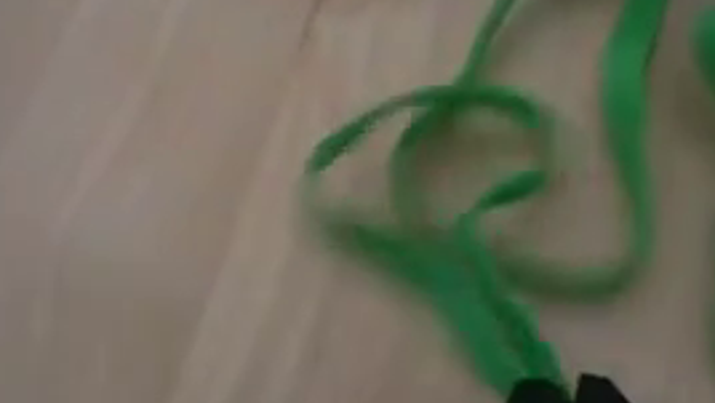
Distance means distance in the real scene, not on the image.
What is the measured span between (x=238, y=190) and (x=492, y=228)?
0.126 feet

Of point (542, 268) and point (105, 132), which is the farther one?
point (105, 132)

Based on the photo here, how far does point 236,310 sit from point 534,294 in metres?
0.042

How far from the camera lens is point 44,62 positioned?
0.504 feet

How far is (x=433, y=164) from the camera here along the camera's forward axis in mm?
126

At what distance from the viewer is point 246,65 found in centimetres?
14.2

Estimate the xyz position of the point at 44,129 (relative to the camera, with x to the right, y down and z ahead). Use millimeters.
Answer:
(-48, -11, 147)

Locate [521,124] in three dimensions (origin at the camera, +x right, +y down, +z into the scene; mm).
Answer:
(24, -11, 125)

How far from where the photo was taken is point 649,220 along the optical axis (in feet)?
0.370

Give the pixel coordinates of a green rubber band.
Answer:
[497, 321]

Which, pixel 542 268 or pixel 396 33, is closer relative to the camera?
pixel 542 268

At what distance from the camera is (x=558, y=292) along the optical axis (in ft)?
0.369

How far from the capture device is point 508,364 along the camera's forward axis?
108 mm

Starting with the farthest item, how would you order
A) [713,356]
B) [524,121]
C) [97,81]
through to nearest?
[97,81]
[524,121]
[713,356]

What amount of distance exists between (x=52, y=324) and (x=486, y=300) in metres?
0.063

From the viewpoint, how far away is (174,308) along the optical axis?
12.6 cm

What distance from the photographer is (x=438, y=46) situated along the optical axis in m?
0.134
